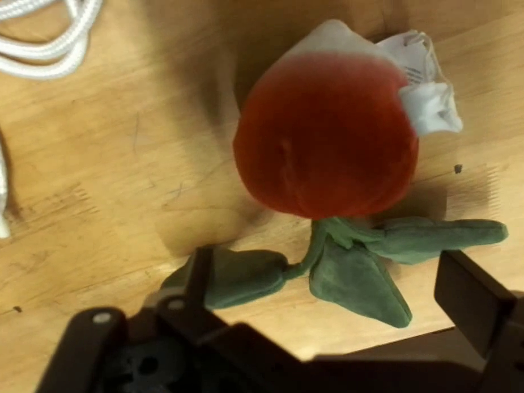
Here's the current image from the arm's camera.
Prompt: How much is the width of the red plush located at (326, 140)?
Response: Probably around 7 cm.

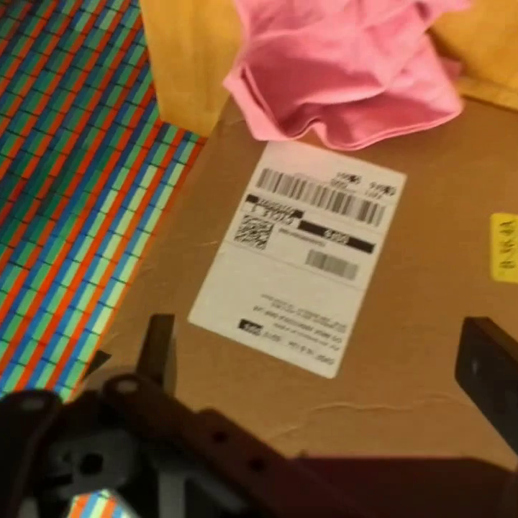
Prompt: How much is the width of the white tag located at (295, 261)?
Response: Probably around 10 cm.

